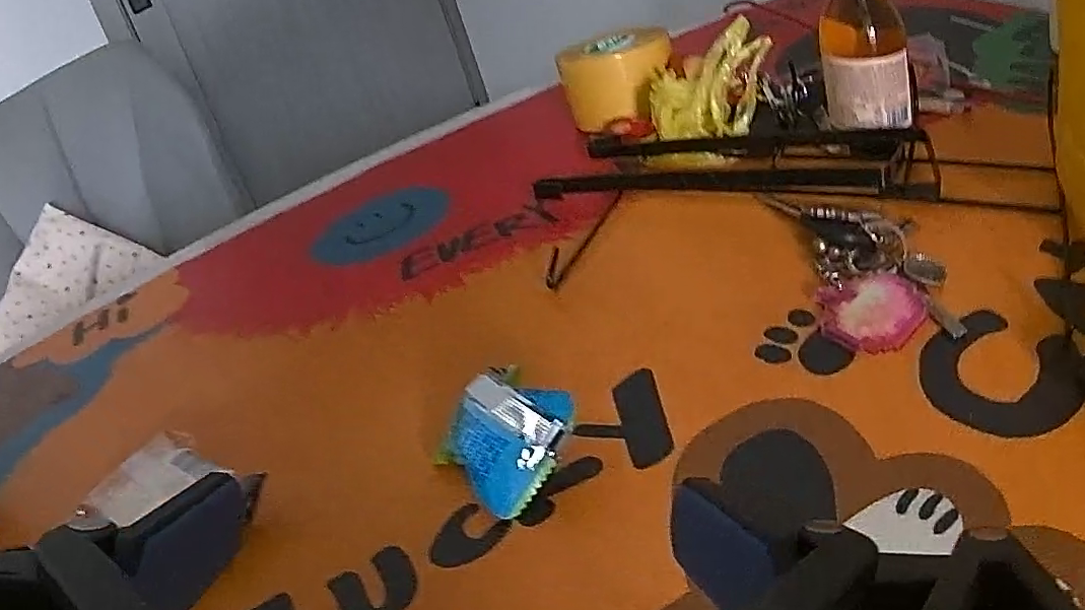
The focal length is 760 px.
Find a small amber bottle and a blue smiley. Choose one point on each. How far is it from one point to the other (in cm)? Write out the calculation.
Small amber bottle: pixel (865, 82), depth ≈ 34.1 cm
Blue smiley: pixel (386, 224), depth ≈ 47.9 cm
Gap across the image ≈ 26.5 cm
Depth gap = 47.9 − 34.1 = 13.8 cm
Distance = √(gap across the image² + depth gap²) = √(26.5² + 13.8²) = 29.9 cm
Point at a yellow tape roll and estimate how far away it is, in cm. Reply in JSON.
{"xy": [606, 73], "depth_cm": 45.9}
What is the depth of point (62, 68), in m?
1.052
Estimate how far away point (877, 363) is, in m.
0.241
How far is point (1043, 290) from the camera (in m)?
0.231
